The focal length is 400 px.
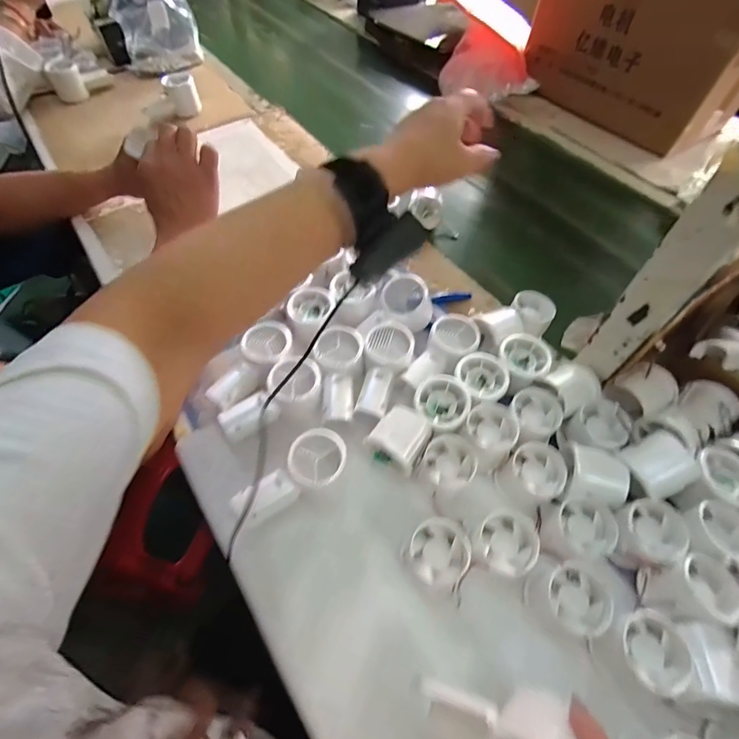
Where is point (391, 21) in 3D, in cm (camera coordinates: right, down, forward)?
(5.8, -92.7, 105.6)

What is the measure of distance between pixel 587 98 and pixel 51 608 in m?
1.103

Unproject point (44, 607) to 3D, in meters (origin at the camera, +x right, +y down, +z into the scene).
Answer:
(-0.158, 0.115, 0.192)

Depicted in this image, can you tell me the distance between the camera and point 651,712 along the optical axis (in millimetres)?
308

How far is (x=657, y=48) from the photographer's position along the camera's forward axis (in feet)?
2.283

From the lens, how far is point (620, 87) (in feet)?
2.509

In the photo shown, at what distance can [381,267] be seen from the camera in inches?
13.27

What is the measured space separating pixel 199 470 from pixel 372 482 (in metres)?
0.179

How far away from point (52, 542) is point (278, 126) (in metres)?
0.817

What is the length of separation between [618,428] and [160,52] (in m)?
1.194

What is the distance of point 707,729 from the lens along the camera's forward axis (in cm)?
30.6

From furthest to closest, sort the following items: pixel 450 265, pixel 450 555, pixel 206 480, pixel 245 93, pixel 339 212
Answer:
pixel 245 93, pixel 450 265, pixel 206 480, pixel 450 555, pixel 339 212

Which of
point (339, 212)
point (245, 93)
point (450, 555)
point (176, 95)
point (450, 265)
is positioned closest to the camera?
point (339, 212)

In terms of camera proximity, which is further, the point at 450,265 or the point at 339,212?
the point at 450,265

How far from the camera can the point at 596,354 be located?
1.373 feet

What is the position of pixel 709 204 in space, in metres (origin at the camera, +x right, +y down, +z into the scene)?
(0.236, -0.114, 0.275)

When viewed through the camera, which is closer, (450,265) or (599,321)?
(599,321)

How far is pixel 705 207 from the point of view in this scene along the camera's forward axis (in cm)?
27.8

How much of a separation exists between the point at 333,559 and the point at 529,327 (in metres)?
0.354

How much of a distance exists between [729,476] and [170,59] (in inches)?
48.19

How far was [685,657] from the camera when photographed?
0.305 meters

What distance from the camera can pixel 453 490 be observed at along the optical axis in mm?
391
